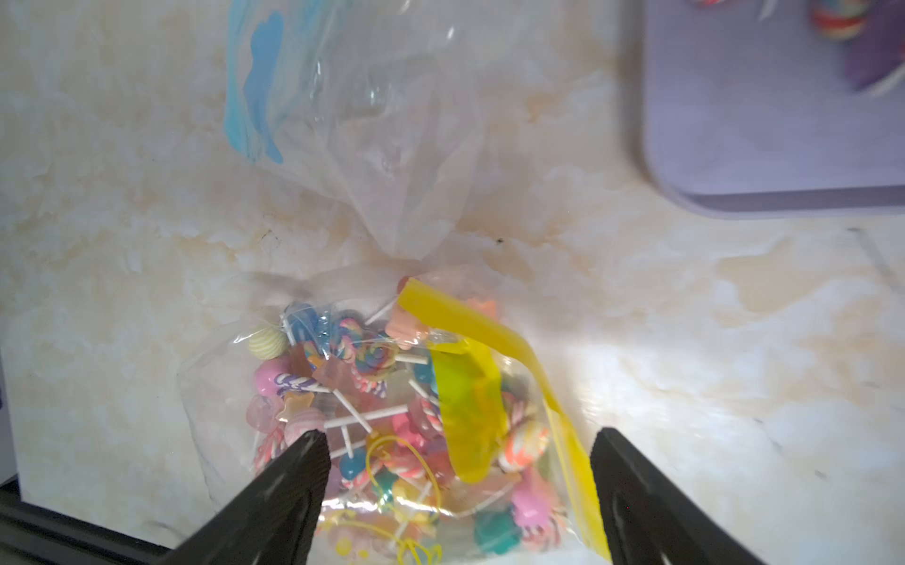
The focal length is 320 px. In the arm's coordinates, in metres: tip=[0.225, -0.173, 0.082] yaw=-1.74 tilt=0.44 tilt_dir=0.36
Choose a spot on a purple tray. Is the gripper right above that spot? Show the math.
Purple tray: pixel (758, 160)
Where the gripper would land: (479, 381)
Error right in the picture ≈ 0.112 m
Error up in the picture ≈ 0.089 m
Picture right, in the arm's axes = (cos(yaw), sin(yaw)) = (cos(-1.74), sin(-1.74)) = (-0.168, -0.986)
Picture up, in the arm's axes = (-sin(yaw), cos(yaw)) = (0.986, -0.168)
Move = error right · picture right + error up · picture up = 0.112 · (-0.168, -0.986) + 0.089 · (0.986, -0.168) = (0.069, -0.125) m
New position = tip + move = (0.225, -0.173) + (0.069, -0.125) = (0.294, -0.298) m
Distance to move = √(0.069² + (-0.125)²) = 0.143 m
Lined up (within 0.02 m)? 0.143 ≥ 0.02, so no
